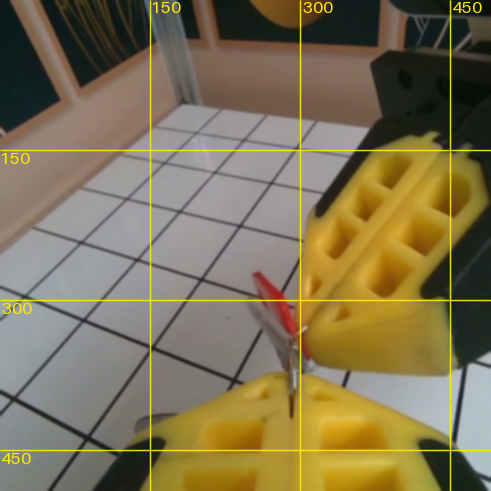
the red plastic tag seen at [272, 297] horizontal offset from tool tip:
0.5 cm left
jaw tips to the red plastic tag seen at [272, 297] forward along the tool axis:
4.0 cm
